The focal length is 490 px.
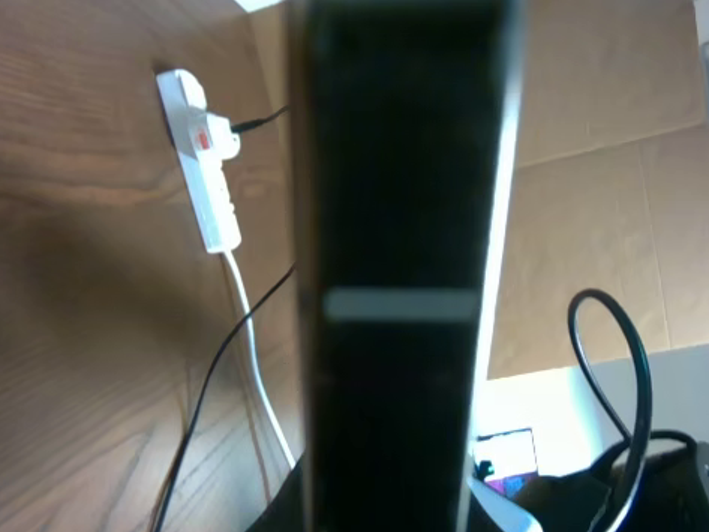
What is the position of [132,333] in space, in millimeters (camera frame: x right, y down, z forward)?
(-185, 57, 416)

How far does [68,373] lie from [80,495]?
0.262ft

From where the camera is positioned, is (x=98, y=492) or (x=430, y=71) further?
(x=98, y=492)

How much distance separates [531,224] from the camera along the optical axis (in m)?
0.91

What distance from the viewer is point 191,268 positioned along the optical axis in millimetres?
533

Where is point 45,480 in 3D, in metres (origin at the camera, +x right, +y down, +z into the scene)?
(-0.189, 0.131, 0.305)

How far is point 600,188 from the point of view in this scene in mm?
878

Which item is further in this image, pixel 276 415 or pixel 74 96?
pixel 276 415

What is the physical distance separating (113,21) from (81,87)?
4.45 inches

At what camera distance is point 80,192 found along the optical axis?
15.39 inches

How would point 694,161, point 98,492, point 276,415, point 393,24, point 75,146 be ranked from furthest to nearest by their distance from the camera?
point 694,161
point 276,415
point 75,146
point 98,492
point 393,24

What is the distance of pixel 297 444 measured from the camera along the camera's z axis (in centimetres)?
72.6

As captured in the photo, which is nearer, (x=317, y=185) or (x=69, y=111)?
(x=317, y=185)

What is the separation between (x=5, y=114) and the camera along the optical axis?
1.103 ft

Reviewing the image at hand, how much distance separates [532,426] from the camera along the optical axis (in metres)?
2.83

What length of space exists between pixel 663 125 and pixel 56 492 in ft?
3.25

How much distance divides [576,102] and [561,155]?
0.315ft

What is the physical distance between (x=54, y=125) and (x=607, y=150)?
0.85 m

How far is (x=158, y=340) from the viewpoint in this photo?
1.471 feet

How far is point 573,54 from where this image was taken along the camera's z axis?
0.85 metres

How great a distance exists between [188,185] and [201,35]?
0.915 feet

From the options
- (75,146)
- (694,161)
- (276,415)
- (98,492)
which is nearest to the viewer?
(98,492)

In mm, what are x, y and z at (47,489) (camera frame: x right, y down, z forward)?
(-188, 137, 305)
